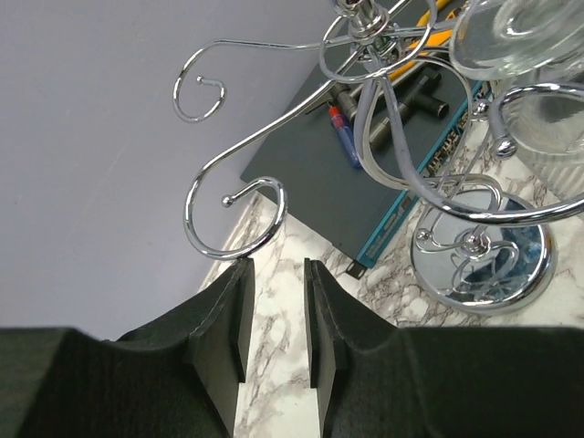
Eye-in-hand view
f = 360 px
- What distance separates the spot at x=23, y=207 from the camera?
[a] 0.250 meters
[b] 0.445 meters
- [b]
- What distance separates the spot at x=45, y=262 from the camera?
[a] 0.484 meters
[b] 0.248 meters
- [a]
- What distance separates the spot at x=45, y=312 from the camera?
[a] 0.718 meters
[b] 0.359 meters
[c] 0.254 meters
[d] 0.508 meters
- [d]
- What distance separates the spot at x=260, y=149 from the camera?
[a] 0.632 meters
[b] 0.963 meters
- [a]
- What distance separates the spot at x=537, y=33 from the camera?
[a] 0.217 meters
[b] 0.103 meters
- [b]
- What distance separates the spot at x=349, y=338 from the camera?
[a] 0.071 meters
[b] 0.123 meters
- [a]
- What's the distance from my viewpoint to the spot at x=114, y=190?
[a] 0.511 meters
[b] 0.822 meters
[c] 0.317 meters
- [a]
